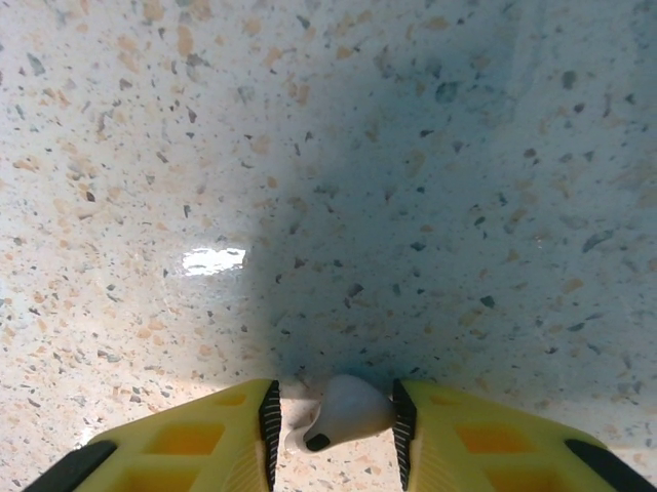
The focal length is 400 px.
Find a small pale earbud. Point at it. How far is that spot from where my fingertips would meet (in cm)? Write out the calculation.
Where the fingertips would meet: pixel (336, 399), depth ≈ 9.3 cm
Small pale earbud: pixel (354, 412), depth ≈ 8.4 cm
Ahead = object depth - fingertip depth = 8.4 - 9.3 = -0.9 cm
Right of the fingertips ≈ 0.4 cm
Down from the fingertips ≈ 0.0 cm
Distance = sqrt(ahead^2 + right^2 + down^2) = sqrt((-0.9)^2 + 0.4^2 + 0.0^2) = 1.0 cm
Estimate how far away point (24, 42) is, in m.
0.07
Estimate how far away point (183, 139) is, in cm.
7.5
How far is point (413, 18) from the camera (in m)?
0.06
